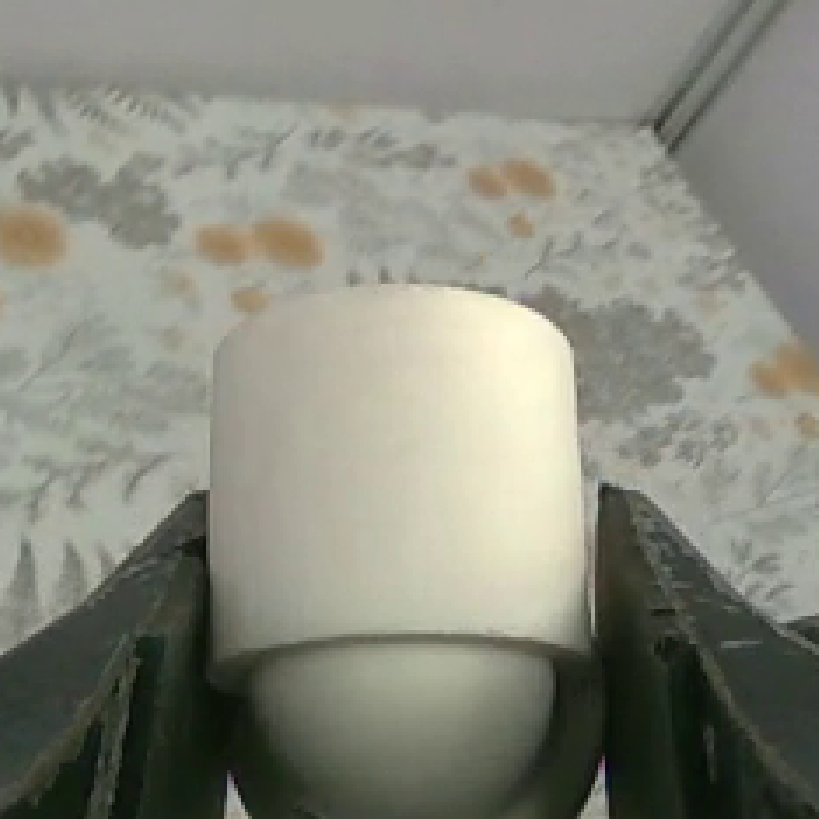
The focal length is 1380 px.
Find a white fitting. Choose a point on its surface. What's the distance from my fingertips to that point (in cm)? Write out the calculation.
Where the fingertips would meet: at (425, 535), depth ≈ 14.9 cm
White fitting: at (397, 544), depth ≈ 11.8 cm
Forward = object depth - fingertip depth = 11.8 - 14.9 = -3.1 cm
Right of the fingertips ≈ -0.2 cm
Down from the fingertips ≈ -0.3 cm
Total distance = sqrt(forward^2 + right^2 + down^2) = sqrt((-3.1)^2 + (-0.2)^2 + (-0.3)^2) = 3.1 cm
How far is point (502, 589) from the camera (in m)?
0.118
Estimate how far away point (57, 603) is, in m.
0.550
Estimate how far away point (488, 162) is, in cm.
89.9
